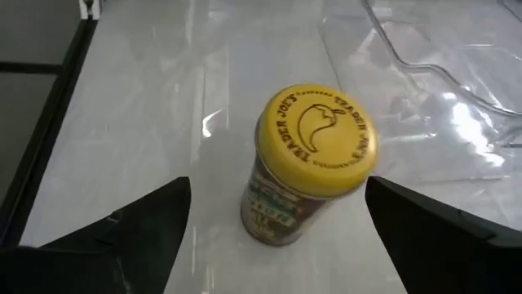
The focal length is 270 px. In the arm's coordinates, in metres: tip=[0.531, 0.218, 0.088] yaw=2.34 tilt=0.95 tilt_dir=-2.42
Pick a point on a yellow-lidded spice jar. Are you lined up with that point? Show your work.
Yellow-lidded spice jar: at (314, 159)
Going straight down, the gripper lands at: (284, 192)
Error right in the picture ≈ 0.008 m
Error up in the picture ≈ 0.004 m
Picture right, in the arm's axes = (cos(yaw), sin(yaw)) = (cos(2.34), sin(2.34)) = (-0.696, 0.718)
Picture up, in the arm's axes = (-sin(yaw), cos(yaw)) = (-0.718, -0.696)
Move = error right × picture right + error up × picture up = 0.008 × (-0.696, 0.718) + 0.004 × (-0.718, -0.696) = (-0.008, 0.003) m
Target = tip + move = (0.531, 0.218) + (-0.008, 0.003) = (0.523, 0.221) m
Length of the move = √((-0.008)² + 0.003²) = 0.009 m
Lined up (within 0.02 m)? 0.009 < 0.02, so yes
